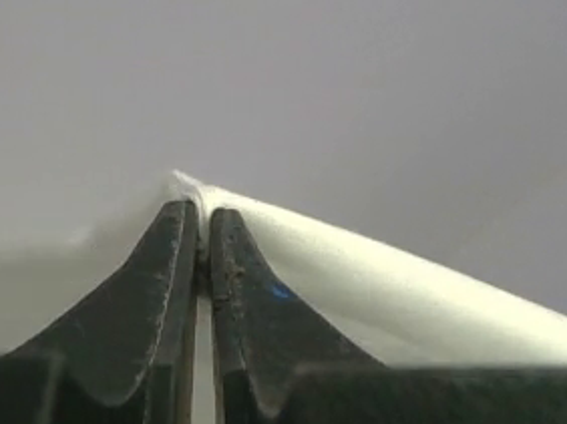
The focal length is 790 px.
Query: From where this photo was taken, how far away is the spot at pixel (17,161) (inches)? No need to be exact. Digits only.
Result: 22
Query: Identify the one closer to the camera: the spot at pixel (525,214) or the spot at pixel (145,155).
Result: spot at pixel (145,155)
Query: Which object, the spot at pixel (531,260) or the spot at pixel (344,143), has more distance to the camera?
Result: spot at pixel (531,260)
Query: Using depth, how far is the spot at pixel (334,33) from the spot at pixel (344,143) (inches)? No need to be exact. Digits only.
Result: 6
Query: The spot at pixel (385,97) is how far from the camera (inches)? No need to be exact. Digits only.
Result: 27
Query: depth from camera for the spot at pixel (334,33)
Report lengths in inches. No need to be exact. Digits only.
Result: 23
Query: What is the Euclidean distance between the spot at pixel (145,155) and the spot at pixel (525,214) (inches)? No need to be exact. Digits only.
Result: 22
